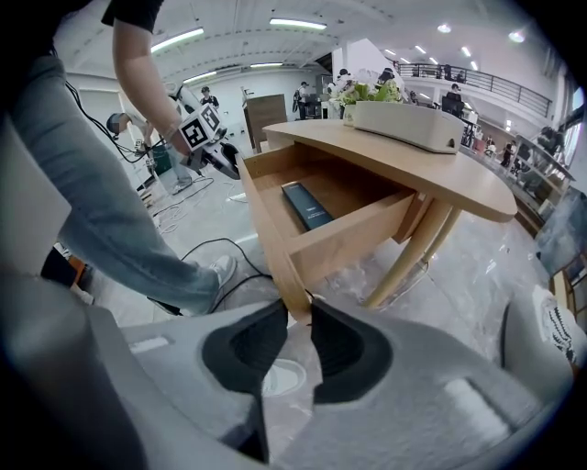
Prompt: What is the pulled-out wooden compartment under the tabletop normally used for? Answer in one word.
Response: Storage

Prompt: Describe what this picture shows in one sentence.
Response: A gripper's black fingers are at the front of an open wooden drawer holding a dark box, under a table with a white planter on it, while a person in jeans stands to the left holding another device in a large bright room.

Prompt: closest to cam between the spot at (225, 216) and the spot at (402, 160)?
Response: spot at (402, 160)

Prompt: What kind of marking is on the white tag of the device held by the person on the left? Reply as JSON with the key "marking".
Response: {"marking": "black-and-white square fiducial pattern"}

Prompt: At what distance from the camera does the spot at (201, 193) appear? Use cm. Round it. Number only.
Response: 121

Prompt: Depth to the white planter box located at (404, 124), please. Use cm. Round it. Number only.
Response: 22

